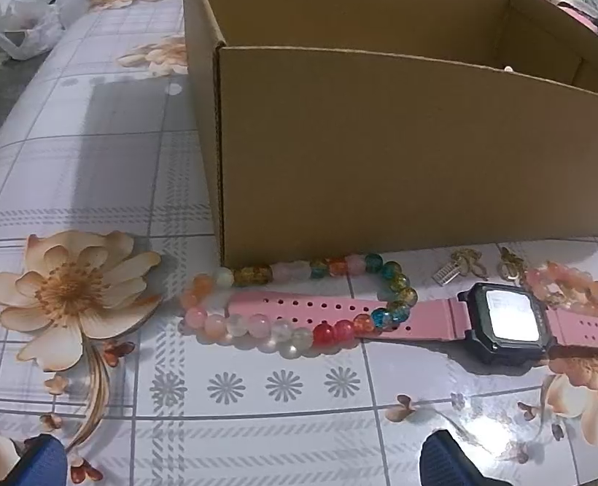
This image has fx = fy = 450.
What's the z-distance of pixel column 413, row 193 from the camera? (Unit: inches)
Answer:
Roughly 8.0in.
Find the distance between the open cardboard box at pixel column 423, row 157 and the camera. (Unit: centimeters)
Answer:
18.6cm or so.
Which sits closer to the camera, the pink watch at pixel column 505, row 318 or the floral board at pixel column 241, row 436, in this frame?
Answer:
That would be the floral board.
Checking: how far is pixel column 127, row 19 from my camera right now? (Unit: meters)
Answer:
Close to 0.438m.
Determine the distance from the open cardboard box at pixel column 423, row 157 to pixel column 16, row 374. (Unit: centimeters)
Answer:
It comes to 20.0cm.
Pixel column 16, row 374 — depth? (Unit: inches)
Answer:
6.3in, roughly.
